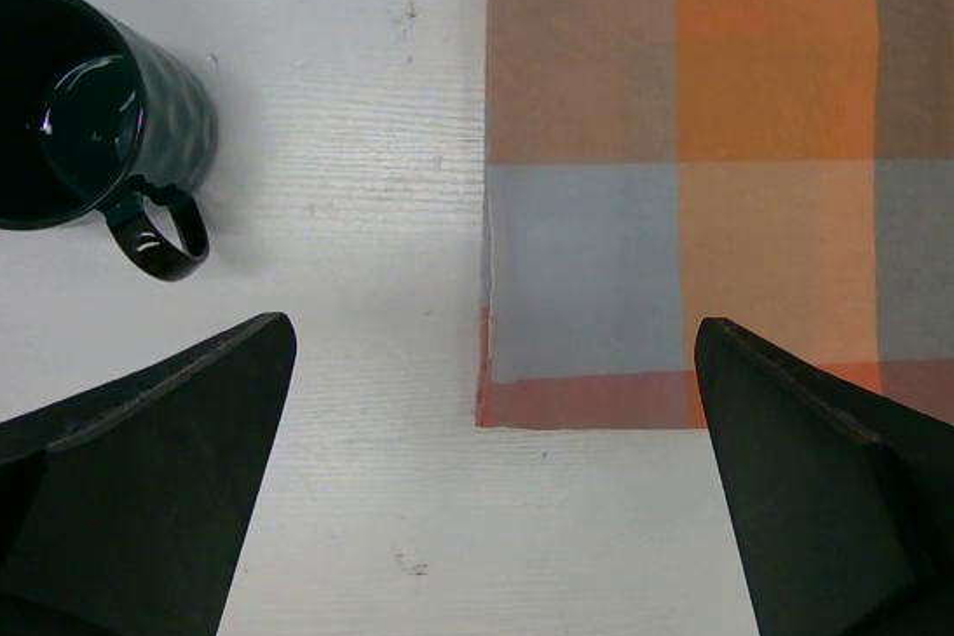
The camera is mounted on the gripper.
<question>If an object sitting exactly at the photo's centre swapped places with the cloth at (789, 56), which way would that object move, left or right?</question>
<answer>right</answer>
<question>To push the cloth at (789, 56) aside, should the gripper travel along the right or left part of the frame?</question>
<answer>right</answer>
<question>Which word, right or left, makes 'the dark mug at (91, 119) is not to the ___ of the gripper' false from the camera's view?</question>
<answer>left</answer>
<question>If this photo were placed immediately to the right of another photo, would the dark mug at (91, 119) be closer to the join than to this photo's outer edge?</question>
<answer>yes</answer>
